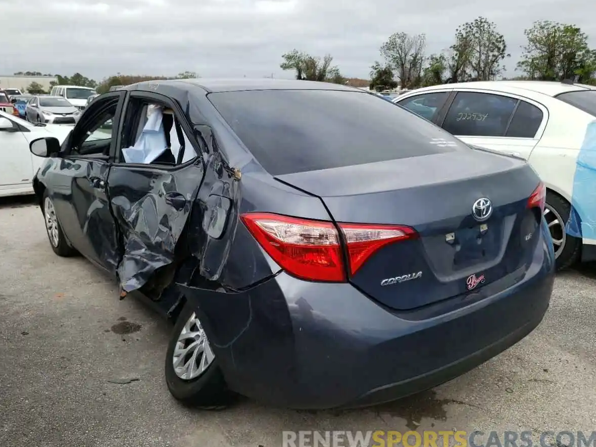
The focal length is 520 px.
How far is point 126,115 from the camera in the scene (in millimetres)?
3282

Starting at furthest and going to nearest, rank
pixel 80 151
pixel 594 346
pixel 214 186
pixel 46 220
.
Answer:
pixel 46 220
pixel 80 151
pixel 594 346
pixel 214 186

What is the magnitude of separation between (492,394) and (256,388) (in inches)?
52.7

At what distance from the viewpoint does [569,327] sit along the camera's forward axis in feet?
11.3

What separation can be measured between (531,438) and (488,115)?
10.4 feet

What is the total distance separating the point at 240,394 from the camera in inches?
92.9

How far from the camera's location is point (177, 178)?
2564 mm

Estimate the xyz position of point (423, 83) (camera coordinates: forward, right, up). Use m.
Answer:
(35.40, 8.46, 9.43)

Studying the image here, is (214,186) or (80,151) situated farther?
(80,151)

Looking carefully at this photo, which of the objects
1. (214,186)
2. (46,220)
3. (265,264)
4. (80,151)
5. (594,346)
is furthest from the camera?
(46,220)

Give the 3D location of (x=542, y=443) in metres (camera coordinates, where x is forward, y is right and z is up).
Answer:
(2.33, 1.09, -0.98)

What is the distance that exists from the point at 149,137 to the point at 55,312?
5.00 ft

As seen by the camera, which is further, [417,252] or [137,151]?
[137,151]

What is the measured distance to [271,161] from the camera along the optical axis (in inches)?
87.3

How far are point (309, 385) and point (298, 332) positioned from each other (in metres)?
0.22

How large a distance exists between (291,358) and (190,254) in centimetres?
77

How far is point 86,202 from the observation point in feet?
11.9

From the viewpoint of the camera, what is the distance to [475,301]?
213 centimetres

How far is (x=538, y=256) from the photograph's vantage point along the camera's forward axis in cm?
246

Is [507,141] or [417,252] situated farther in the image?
[507,141]

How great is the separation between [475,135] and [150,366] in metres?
3.48

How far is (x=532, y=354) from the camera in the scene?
10.1 feet

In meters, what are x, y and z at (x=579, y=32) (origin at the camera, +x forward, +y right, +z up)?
(24.47, 13.04, 8.86)
